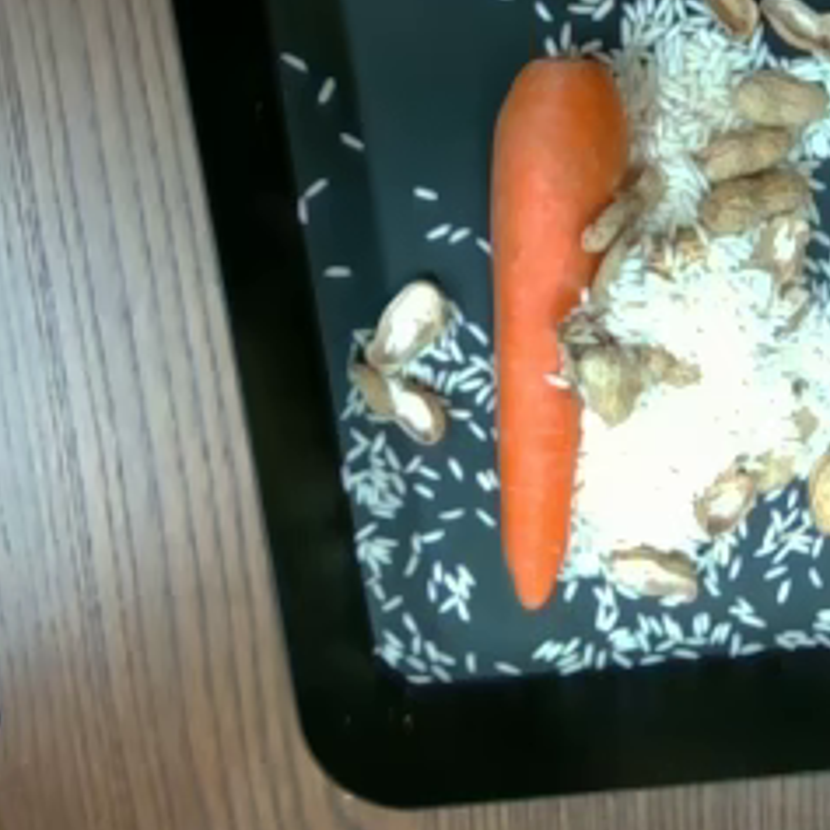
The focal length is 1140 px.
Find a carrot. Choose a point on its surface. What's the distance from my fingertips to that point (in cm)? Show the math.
Where the fingertips would meet: at (522, 678), depth ≈ 9.5 cm
Carrot: at (565, 127), depth ≈ 25.4 cm
Ahead = object depth − fingertip depth = 25.4 − 9.5 = 15.9 cm
Right of the fingertips ≈ 0.8 cm
Down from the fingertips ≈ -6.7 cm
Distance = √(ahead² + right² + down²) = √(15.9² + 0.8² + (-6.7)²) = 17.3 cm
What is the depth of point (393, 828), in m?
0.32
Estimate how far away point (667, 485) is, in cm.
28.3
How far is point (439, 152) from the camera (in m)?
0.28
